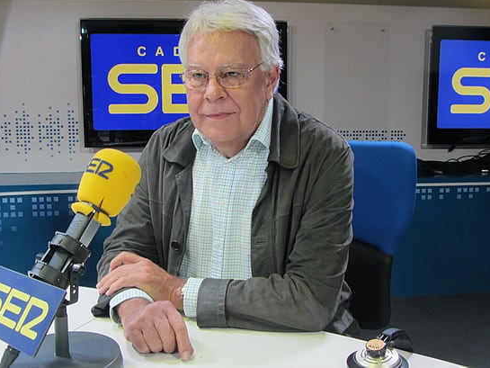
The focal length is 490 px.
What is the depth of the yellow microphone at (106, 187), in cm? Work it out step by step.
Edges: (129, 155), (97, 222)
Real size across the view ≈ 11.9 cm
Apparent size = √((129 − 97)² + (222 − 155)²) = 74 px
Depth = focal length × real size ÷ apparent size = 490 × 11.9 ÷ 74 = 78.8 cm
